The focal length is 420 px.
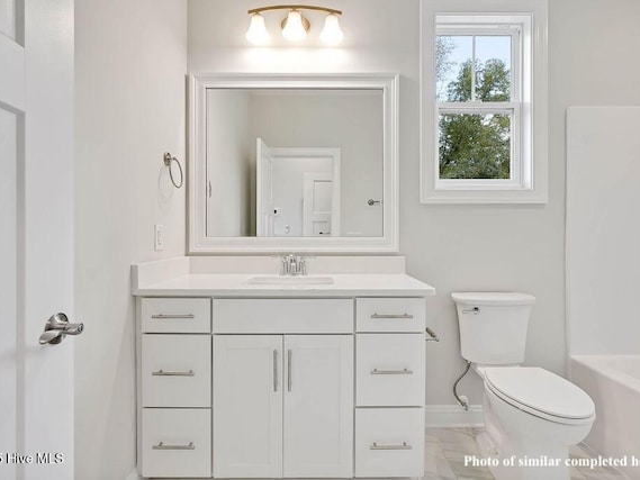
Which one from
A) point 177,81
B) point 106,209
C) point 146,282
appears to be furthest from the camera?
point 177,81

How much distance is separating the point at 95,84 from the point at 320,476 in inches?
65.7

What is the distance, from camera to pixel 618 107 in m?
2.28

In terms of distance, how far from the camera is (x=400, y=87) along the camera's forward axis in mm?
2315

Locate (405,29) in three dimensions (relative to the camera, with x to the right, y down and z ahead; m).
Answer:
(0.47, -1.15, 2.31)

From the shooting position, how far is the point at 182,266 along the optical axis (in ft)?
7.19

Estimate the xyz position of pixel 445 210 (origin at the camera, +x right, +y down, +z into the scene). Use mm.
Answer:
(690, -160, 2323)

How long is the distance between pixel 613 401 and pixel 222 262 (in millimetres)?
2001

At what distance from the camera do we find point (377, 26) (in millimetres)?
2315

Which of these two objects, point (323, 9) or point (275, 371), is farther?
point (323, 9)

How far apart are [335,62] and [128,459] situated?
6.94ft

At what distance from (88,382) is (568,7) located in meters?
2.90

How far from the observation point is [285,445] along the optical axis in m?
1.70

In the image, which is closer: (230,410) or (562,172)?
(230,410)

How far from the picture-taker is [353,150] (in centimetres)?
231

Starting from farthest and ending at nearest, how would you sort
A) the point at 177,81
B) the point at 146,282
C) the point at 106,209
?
the point at 177,81, the point at 146,282, the point at 106,209

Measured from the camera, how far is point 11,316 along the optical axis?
716 millimetres

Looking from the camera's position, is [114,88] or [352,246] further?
[352,246]

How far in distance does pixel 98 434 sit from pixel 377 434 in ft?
3.38

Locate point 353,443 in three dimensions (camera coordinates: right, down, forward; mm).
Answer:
(136, 821, 1711)

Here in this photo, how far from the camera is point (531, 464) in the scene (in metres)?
1.60

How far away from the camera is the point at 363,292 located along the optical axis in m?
1.72

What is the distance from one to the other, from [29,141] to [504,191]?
85.2 inches
